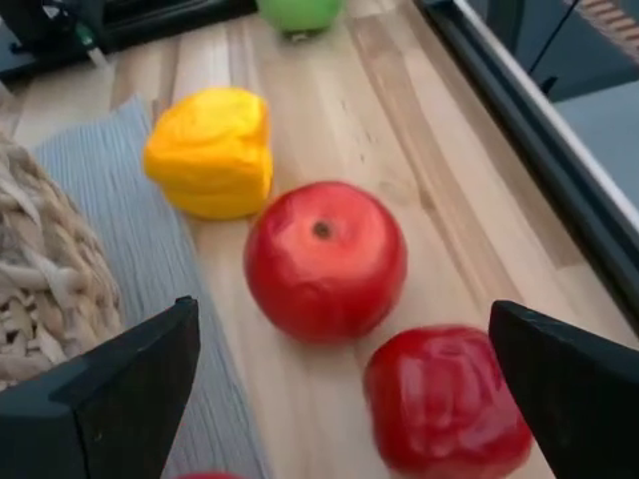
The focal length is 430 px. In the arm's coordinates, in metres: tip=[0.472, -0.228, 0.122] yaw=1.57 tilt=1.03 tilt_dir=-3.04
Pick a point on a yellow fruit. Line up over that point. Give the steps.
Yellow fruit: at (211, 149)
Spot straight below the gripper: (370, 408)
Gap right in the picture ≈ -0.077 m
Gap up in the picture ≈ 0.140 m
Picture right, in the arm's axes = (cos(yaw), sin(yaw)) = (cos(1.57), sin(1.57)) = (0.001, 1.000)
Picture up, in the arm's axes = (-sin(yaw), cos(yaw)) = (-1.000, 0.001)
Move = gap right · picture right + gap up · picture up = -0.077 · (0.001, 1.000) + 0.140 · (-1.000, 0.001) = (-0.140, -0.077) m
Goal = tip + move = (0.472, -0.228) + (-0.140, -0.077) = (0.332, -0.305) m
Length of the move = √((-0.140)² + (-0.077)²) = 0.160 m
Already lined up (within 0.02 m)? 0.160 ≥ 0.02, so no
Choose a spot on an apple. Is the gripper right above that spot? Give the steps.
Apple: at (326, 261)
Spot straight below the gripper: (370, 408)
Gap right in the picture ≈ -0.012 m
Gap up in the picture ≈ 0.051 m
Picture right, in the arm's axes = (cos(yaw), sin(yaw)) = (cos(1.57), sin(1.57)) = (0.001, 1.000)
Picture up, in the arm's axes = (-sin(yaw), cos(yaw)) = (-1.000, 0.001)
Move = gap right · picture right + gap up · picture up = -0.012 · (0.001, 1.000) + 0.051 · (-1.000, 0.001) = (-0.051, -0.012) m
Goal = tip + move = (0.472, -0.228) + (-0.051, -0.012) = (0.421, -0.240) m
Length of the move = √((-0.051)² + (-0.012)²) = 0.052 m
Lined up (within 0.02 m)? 0.052 ≥ 0.02, so no
